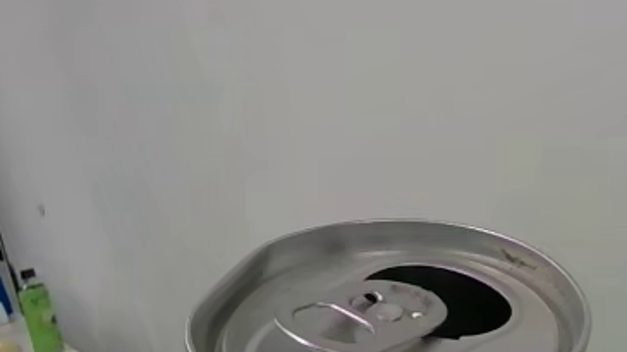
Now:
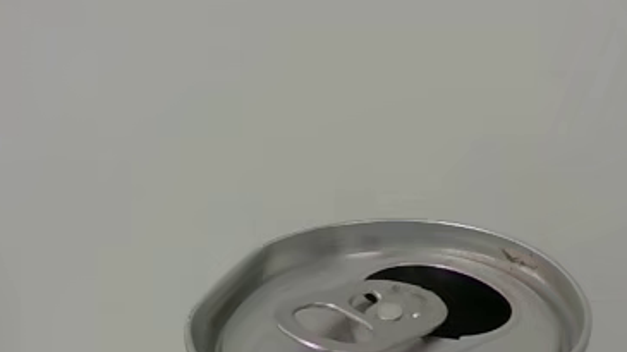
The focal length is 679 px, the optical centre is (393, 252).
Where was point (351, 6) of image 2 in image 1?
[587, 64]
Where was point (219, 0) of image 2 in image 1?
[499, 58]
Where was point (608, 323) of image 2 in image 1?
out of view
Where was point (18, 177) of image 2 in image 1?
[335, 169]
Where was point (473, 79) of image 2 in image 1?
out of view
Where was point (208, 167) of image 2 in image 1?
[481, 162]
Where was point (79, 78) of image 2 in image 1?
[394, 104]
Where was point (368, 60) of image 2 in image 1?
[595, 97]
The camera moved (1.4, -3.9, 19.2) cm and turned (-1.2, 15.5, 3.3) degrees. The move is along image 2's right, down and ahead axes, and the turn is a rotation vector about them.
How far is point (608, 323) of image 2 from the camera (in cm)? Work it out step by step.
In image 1: out of view, so can't triangulate
Depth by eye ≈ 24.2 cm
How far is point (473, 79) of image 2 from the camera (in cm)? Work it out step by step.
In image 1: out of view, so can't triangulate
Depth by eye ≈ 24.3 cm
